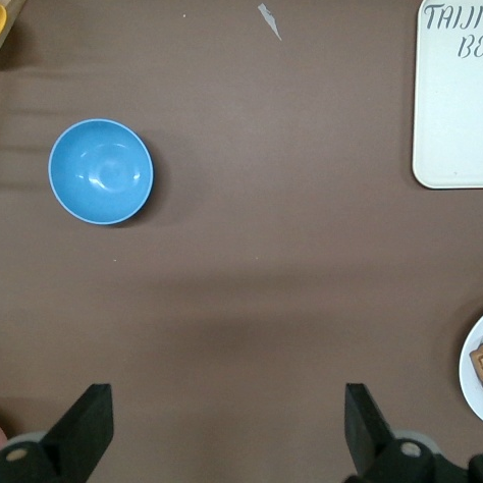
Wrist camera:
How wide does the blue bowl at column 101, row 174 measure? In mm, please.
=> 132
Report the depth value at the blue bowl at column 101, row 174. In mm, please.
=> 541
